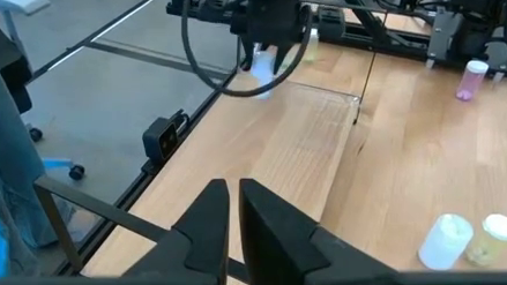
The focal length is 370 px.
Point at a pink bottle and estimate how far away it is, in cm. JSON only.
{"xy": [477, 68], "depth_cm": 57.5}
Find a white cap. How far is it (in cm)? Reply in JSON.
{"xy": [500, 226], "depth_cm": 36.4}
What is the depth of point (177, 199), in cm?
43.7
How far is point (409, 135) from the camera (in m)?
0.558
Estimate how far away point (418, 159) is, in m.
0.519
